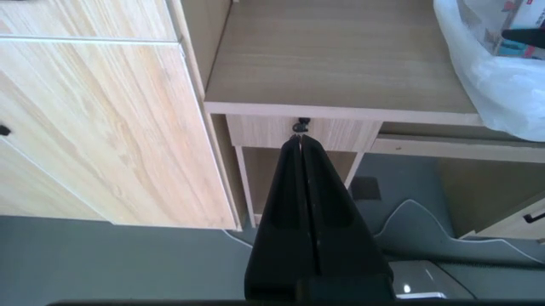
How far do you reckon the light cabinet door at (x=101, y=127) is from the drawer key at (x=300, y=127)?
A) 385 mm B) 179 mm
A
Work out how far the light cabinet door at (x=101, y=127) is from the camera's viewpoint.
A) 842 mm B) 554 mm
B
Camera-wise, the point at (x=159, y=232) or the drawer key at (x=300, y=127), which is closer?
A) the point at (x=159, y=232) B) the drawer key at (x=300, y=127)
B
